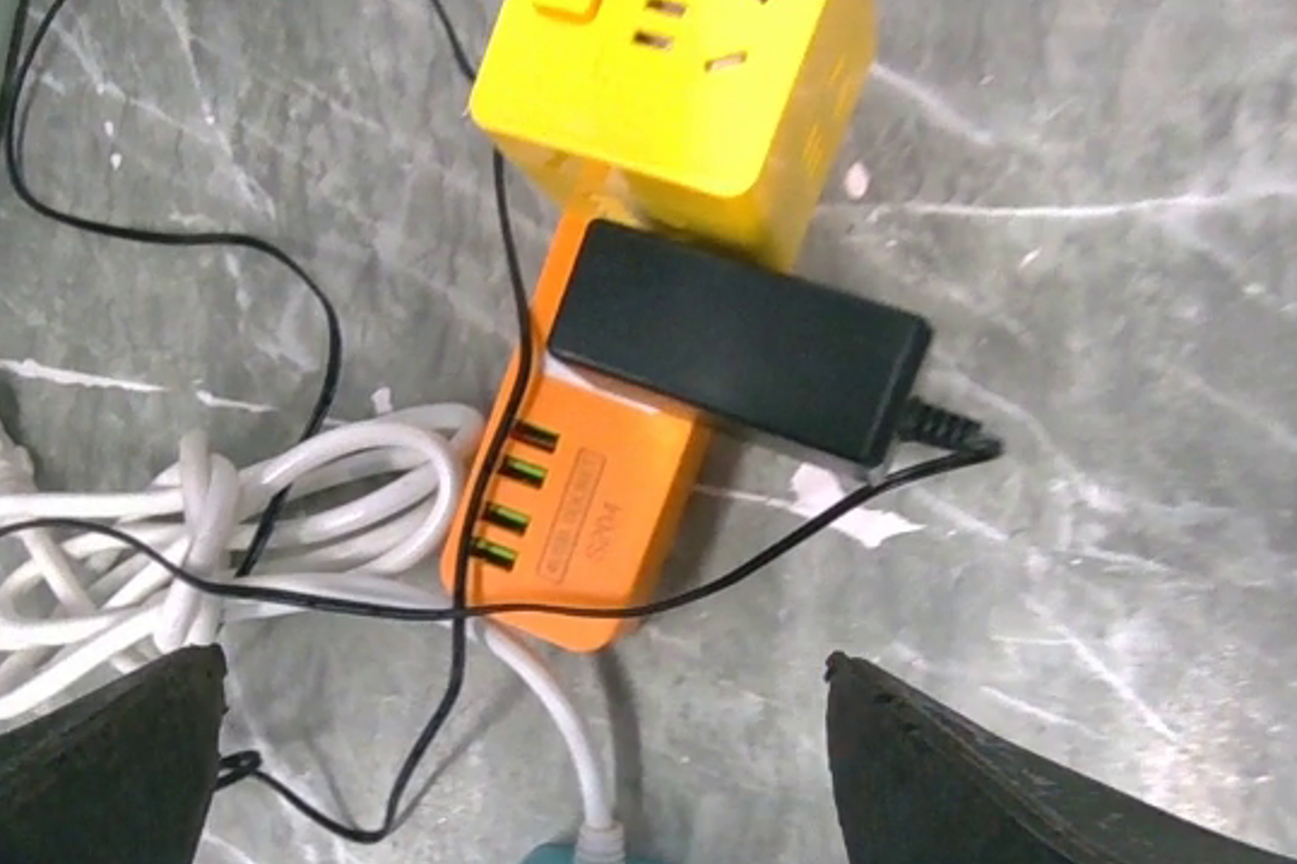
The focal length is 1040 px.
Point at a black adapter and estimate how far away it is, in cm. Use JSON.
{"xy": [773, 352], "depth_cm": 19.8}
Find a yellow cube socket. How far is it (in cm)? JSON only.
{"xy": [667, 87], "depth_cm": 18.6}
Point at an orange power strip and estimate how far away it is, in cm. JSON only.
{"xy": [590, 480], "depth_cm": 25.4}
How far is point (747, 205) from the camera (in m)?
0.189
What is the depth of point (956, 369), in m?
0.259
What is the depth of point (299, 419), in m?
0.311
